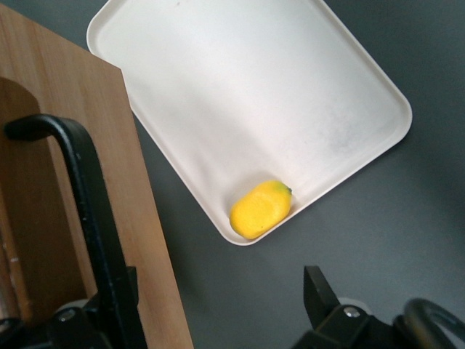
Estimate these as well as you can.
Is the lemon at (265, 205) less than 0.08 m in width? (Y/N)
Y
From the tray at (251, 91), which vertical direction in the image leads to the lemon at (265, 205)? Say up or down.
down
